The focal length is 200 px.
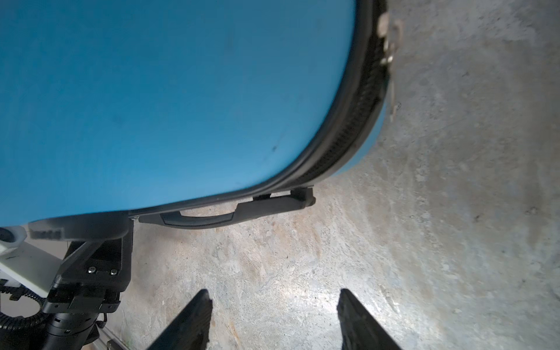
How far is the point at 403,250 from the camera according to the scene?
0.489 feet

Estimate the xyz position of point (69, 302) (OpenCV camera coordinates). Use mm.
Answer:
(-227, 121, 222)

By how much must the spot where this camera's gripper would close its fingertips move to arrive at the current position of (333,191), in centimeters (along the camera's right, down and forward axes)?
(5.9, -4.7, 8.4)

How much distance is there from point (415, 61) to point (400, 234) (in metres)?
0.120

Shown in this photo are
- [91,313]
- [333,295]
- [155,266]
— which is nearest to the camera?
[333,295]

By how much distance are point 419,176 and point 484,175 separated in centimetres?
3.3

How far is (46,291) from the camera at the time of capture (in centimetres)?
21.3

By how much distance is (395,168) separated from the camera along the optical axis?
0.151 metres

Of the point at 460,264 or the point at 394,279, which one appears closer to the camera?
the point at 460,264

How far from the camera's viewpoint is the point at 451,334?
0.440 feet

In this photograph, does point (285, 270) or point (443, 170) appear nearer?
point (443, 170)

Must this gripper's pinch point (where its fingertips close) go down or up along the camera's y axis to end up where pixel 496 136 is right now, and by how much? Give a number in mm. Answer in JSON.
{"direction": "up", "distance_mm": 81}

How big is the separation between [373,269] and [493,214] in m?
0.082

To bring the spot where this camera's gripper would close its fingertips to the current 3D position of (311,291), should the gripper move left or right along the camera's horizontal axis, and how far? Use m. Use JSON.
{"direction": "right", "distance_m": 0.042}

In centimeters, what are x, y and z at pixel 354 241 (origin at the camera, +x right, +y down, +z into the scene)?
(7.3, 4.3, 16.9)

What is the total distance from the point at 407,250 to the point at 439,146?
0.240ft

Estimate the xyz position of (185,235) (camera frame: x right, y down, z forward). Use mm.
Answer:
(-135, 71, 315)

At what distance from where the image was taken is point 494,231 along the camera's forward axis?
0.122 metres

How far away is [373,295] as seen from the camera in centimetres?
16.1

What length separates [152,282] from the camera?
381 millimetres

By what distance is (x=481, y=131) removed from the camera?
0.409 feet

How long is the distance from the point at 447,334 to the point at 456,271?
0.042 m

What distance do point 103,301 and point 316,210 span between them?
27.6 cm

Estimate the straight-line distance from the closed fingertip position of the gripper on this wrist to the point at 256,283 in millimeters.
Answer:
149

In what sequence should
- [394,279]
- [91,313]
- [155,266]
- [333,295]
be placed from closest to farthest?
1. [394,279]
2. [333,295]
3. [91,313]
4. [155,266]

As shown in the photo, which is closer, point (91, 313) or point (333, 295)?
point (333, 295)

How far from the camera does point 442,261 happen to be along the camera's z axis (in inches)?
5.36
